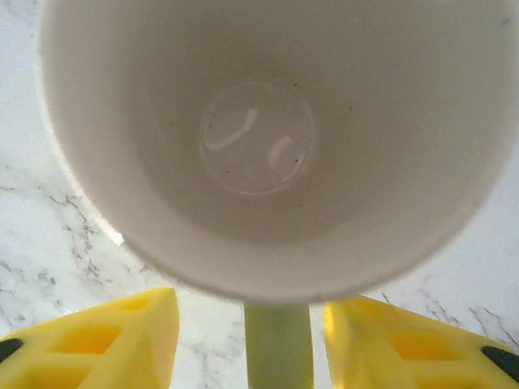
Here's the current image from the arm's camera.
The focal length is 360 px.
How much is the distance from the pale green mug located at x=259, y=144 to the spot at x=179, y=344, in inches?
roughly 3.9 inches
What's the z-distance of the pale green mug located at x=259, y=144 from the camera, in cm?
Close to 14.1 centimetres.
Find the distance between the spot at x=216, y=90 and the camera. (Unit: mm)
Somewhere near 132 millimetres.
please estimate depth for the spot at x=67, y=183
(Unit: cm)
Estimated at 15.6 centimetres.
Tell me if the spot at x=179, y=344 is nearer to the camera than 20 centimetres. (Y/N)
Y
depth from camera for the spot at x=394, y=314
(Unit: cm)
Roughly 7.6 centimetres from the viewpoint.
